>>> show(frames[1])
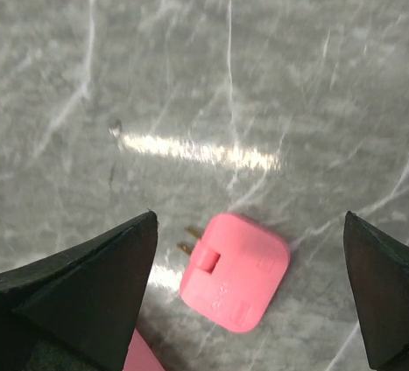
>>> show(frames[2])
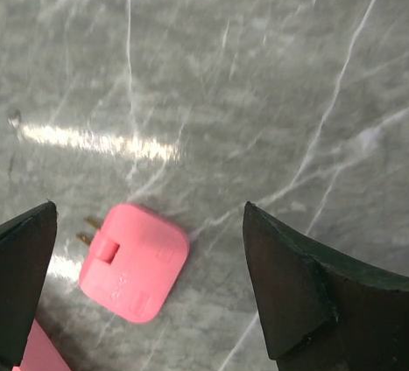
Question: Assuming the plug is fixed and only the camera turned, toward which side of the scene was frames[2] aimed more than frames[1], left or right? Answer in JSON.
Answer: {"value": "right"}

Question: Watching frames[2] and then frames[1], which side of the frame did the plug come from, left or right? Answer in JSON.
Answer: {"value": "left"}

